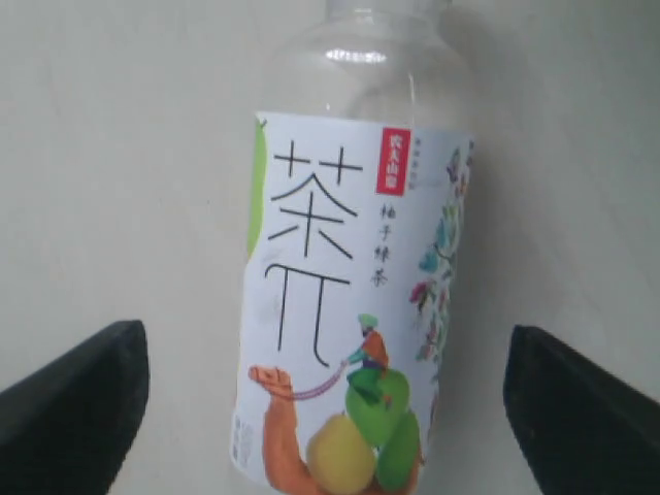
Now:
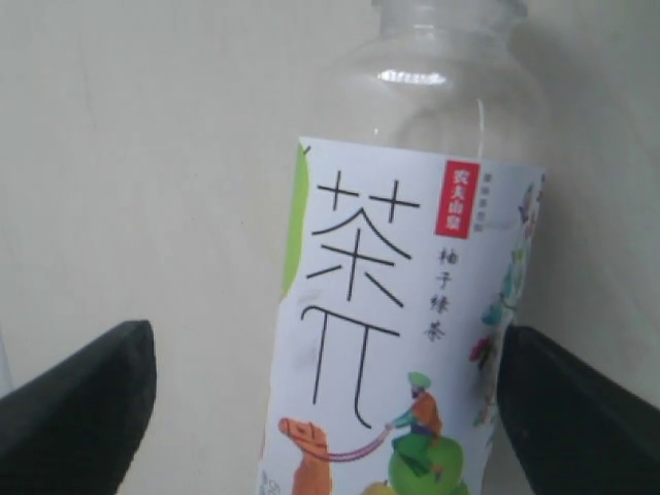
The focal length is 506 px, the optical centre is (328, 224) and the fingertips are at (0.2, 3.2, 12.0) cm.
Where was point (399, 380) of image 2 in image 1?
[351, 321]
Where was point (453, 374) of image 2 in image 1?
[396, 314]
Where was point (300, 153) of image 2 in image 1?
[258, 127]
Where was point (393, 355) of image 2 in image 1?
[345, 300]
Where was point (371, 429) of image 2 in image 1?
[329, 367]
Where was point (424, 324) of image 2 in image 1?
[370, 272]
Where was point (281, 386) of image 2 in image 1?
[249, 338]
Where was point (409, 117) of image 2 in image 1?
[356, 93]
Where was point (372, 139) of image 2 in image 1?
[321, 112]
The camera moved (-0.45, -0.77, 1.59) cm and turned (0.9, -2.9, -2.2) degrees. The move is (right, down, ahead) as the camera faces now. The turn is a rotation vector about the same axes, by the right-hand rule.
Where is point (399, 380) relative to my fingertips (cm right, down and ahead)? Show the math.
Match in image 1: (351, 321)
Lens distortion: small
Without the rotation = (351, 321) rotated by (-0.9, 2.9, 2.2) degrees = (373, 331)
Parallax in y = 331 - 380 = -49 px
Pixels from centre = 331 - 224 = 107 px
Depth = (focal length * move down - pixels from centre * move ahead) / parallax = (506 * (-0.77) - 107 * 1.59) / (-49) = (-389.62 - 170.13) / (-49) = -559.75 / (-49) = 11.4 cm
Right of the camera = (x - centre x) * depth / focal length = (399 - 328) * 11.4 / 506 = 1.6 cm
Down from the camera = (y - centre y) * depth / focal length = (380 - 224) * 11.4 / 506 = 3.5 cm
From the fingertips = (right, down, depth) - fingertips = (1.6, 3.5, 11.4) - (0.2, 3.2, 12.0) = (1.4, 0.3, -0.6) cm
Would the fingertips close on that exact spot? yes
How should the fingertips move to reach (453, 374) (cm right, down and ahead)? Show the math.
Match in image 1: (396, 314)
Lens distortion: small
Without the rotation = (396, 314) rotated by (-0.9, 2.9, 2.2) degrees = (419, 326)
Parallax in y = 326 - 374 = -48 px
Pixels from centre = 326 - 224 = 102 px
Depth = (focal length * move down - pixels from centre * move ahead) / parallax = (506 * (-0.77) - 102 * 1.59) / (-48) = (-389.62 - 162.18) / (-48) = -551.8 / (-48) = 11.5 cm
Right of the camera = (x - centre x) * depth / focal length = (453 - 328) * 11.5 / 506 = 2.8 cm
Down from the camera = (y - centre y) * depth / focal length = (374 - 224) * 11.5 / 506 = 3.4 cm
From the fingertips = (right, down, depth) - fingertips = (2.8, 3.4, 11.5) - (0.2, 3.2, 12.0) = (2.6, 0.2, -0.5) cm
Would the fingertips close on that exact spot? maybe
